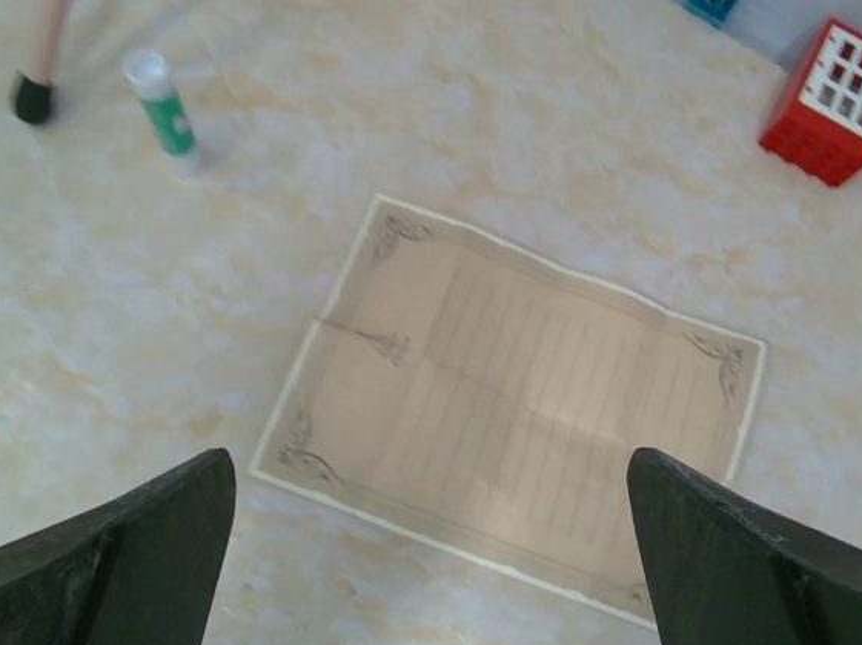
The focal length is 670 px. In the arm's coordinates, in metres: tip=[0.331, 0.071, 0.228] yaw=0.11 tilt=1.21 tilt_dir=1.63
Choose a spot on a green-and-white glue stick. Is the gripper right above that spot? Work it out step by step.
Green-and-white glue stick: pixel (143, 65)
Going straight down, the gripper lands at: (384, 544)
Gap right in the picture ≈ -0.127 m
Gap up in the picture ≈ 0.214 m
Picture right, in the arm's axes = (cos(yaw), sin(yaw)) = (cos(0.11), sin(0.11)) = (0.994, 0.110)
Picture up, in the arm's axes = (-sin(yaw), cos(yaw)) = (-0.110, 0.994)
Move = gap right × picture right + gap up × picture up = -0.127 × (0.994, 0.110) + 0.214 × (-0.110, 0.994) = (-0.150, 0.199) m
New position = tip + move = (0.331, 0.071) + (-0.150, 0.199) = (0.181, 0.270) m
Distance to move = √((-0.150)² + 0.199²) = 0.249 m
Lined up (within 0.02 m)? 0.249 ≥ 0.02, so no
